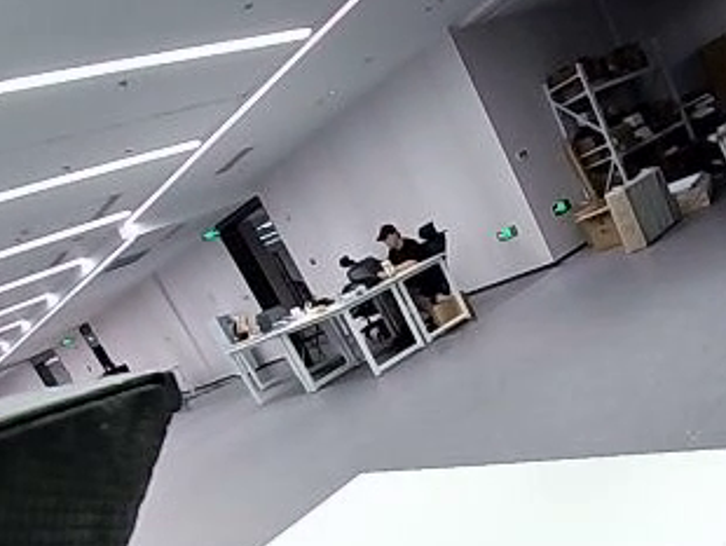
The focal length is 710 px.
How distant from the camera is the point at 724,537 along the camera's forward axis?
0.428 m

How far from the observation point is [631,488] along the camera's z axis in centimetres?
56.1

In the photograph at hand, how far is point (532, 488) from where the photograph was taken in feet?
2.191

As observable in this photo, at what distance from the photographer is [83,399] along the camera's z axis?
84mm

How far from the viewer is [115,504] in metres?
0.086
